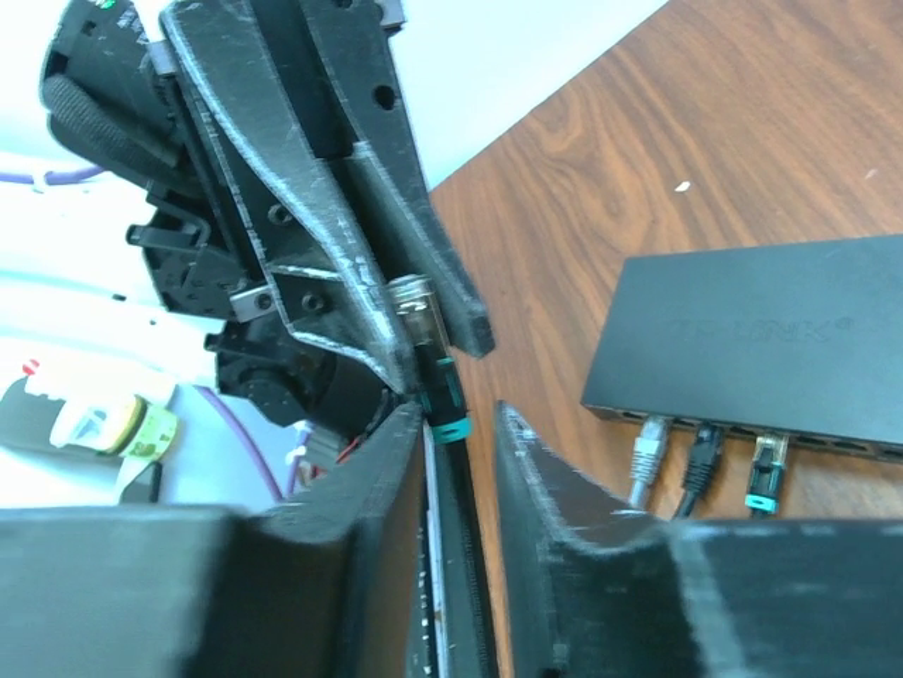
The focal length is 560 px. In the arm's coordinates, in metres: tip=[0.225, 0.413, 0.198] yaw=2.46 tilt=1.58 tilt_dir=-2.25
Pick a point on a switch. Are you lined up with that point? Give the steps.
Switch: pixel (769, 346)
Spot straight below the gripper: (457, 414)
Error right in the picture ~ 0.067 m
Error up in the picture ~ 0.087 m
Picture right, in the arm's axes = (cos(yaw), sin(yaw)) = (cos(2.46), sin(2.46)) = (-0.777, 0.630)
Picture up, in the arm's axes = (-sin(yaw), cos(yaw)) = (-0.630, -0.777)
Move = error right * picture right + error up * picture up = 0.067 * (-0.777, 0.630) + 0.087 * (-0.630, -0.777) = (-0.107, -0.025) m
Target = tip + move = (0.225, 0.413) + (-0.107, -0.025) = (0.118, 0.388) m
Length of the move = sqrt((-0.107)**2 + (-0.025)**2) = 0.110 m
Lined up (within 0.02 m)? 0.110 >= 0.02, so no
